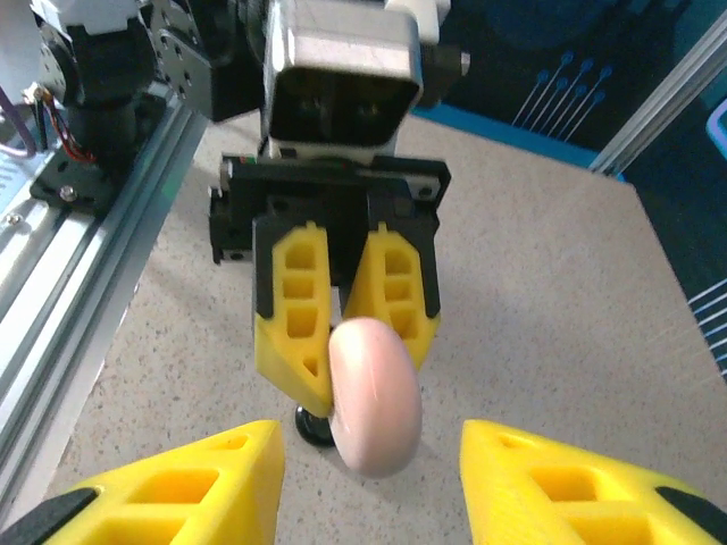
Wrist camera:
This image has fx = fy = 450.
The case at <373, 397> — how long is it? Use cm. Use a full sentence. Tip to tip, the case at <373, 397> measures about 4.7 centimetres.
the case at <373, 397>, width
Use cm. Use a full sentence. The case at <373, 397> is roughly 2.7 centimetres across.
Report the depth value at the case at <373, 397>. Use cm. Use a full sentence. The camera sees the case at <373, 397> at a depth of 12.8 centimetres.
